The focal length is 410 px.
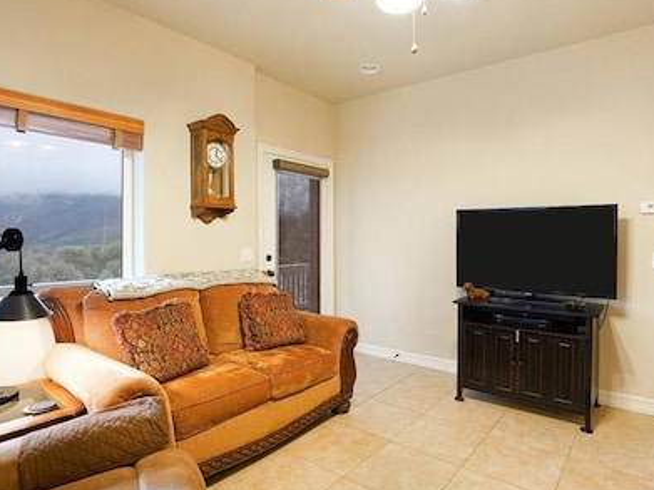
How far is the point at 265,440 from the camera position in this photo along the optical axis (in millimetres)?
2345

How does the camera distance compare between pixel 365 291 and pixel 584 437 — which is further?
pixel 365 291

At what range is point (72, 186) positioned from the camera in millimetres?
2908

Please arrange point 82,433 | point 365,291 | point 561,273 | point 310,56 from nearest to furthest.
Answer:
point 82,433 → point 561,273 → point 310,56 → point 365,291

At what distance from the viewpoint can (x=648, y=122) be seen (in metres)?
2.79

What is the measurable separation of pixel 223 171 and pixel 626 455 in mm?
3387

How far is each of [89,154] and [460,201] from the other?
116 inches

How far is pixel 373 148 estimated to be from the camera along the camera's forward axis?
436 centimetres

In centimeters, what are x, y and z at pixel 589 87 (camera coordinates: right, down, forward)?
(202, -119, 304)

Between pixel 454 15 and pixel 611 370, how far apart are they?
282 cm

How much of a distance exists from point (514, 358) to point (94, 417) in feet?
8.47

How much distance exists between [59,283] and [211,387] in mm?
1397

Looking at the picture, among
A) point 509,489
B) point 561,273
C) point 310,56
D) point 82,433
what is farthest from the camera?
point 310,56

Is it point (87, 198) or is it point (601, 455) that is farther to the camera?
point (87, 198)

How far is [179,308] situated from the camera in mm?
2592

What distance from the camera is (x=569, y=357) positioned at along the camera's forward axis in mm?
2614

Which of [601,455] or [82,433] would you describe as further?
[601,455]

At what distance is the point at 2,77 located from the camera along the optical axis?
246 cm

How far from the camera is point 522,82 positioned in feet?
11.0

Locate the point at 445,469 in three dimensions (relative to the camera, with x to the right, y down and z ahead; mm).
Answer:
(670, 1253, 2181)

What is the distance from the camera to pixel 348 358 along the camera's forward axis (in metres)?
2.91

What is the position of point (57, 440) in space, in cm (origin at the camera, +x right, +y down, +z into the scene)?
(-90, 66, 142)

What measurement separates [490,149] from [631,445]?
2.44m
